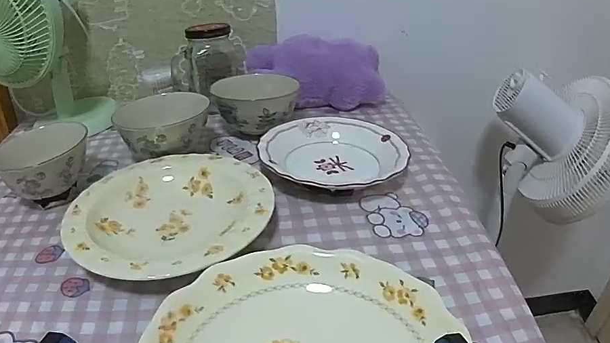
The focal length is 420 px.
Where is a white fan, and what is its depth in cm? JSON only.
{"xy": [579, 133], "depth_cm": 52.7}
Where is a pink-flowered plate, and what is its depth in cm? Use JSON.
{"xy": [319, 152], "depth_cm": 51.2}
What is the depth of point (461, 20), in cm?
64.2
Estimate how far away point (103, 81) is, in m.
0.733
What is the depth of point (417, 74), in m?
0.708
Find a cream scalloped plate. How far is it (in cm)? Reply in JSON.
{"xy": [180, 213], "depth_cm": 42.1}
